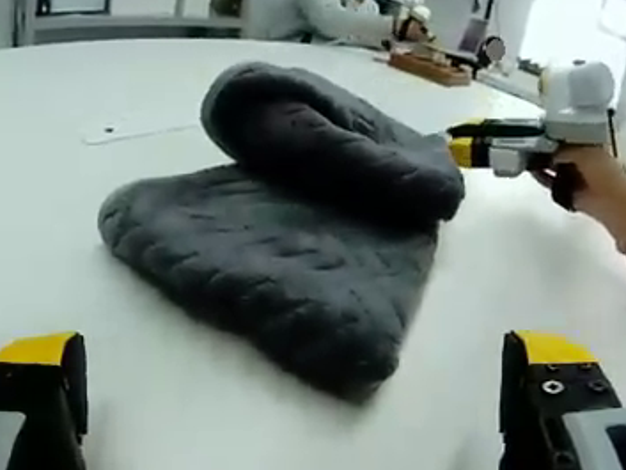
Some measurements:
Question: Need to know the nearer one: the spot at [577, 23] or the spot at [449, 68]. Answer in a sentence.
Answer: Between the spot at [577, 23] and the spot at [449, 68], the one that comes first in depth is the spot at [449, 68].

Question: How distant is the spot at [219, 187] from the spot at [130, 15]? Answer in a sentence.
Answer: As the crow flies, the spot at [130, 15] to the spot at [219, 187] is 222.5 centimetres.

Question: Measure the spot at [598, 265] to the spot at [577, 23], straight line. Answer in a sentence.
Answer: The actual distance between the spot at [598, 265] and the spot at [577, 23] is close to 599.1 centimetres.

